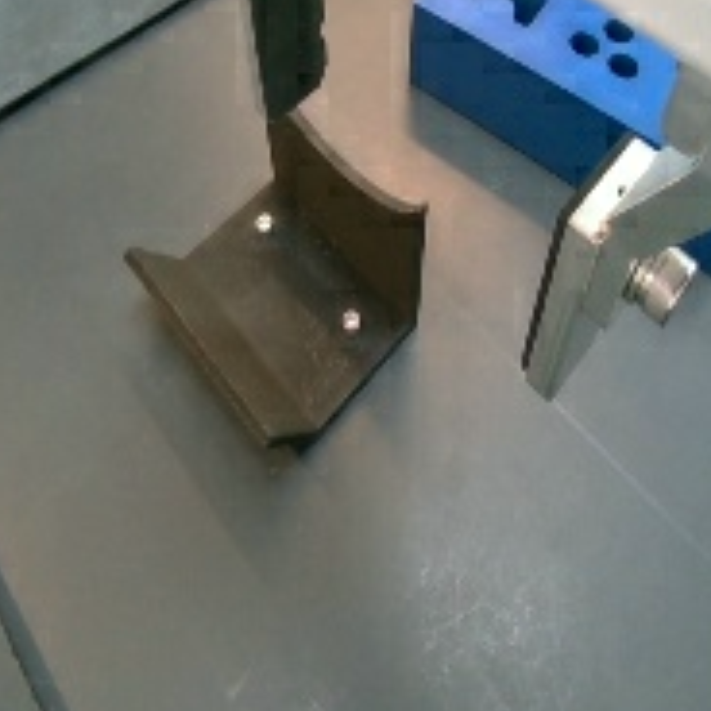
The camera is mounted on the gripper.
Range to the dark olive notched block at (291,307)? No need to be exact.
Approximately 344 mm

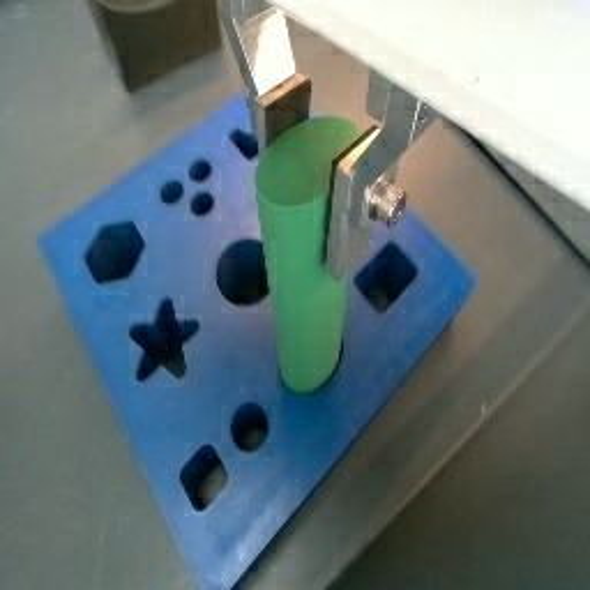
Range to the peg at (307,268)? No need to be exact.
Approximately 146 mm

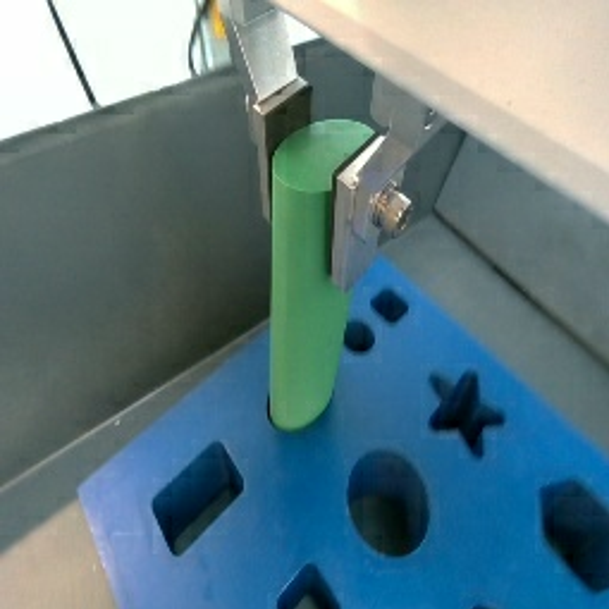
Range to the board at (228,564)? No need to be exact.
Approximately 176 mm

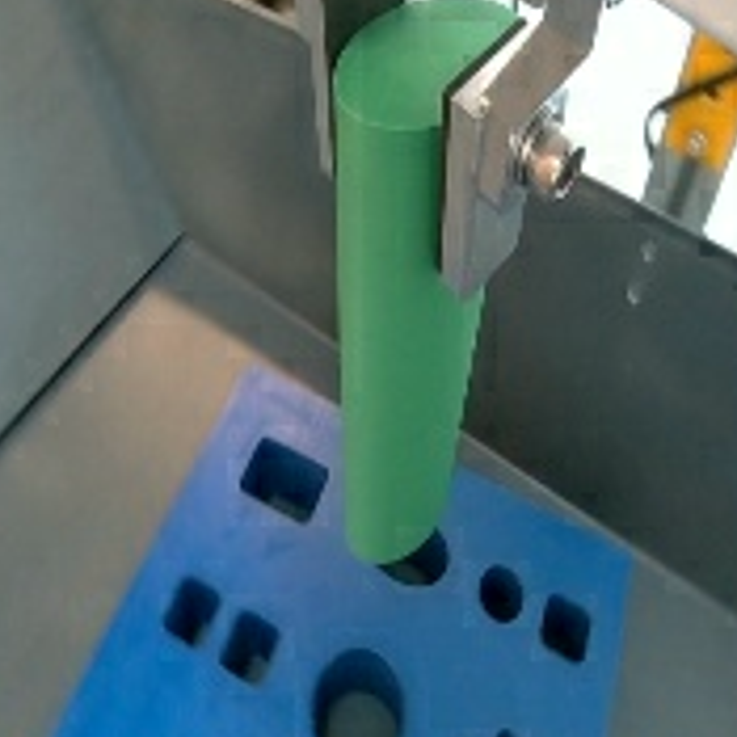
Range to the board at (259,566)? No need to be exact.
Approximately 338 mm

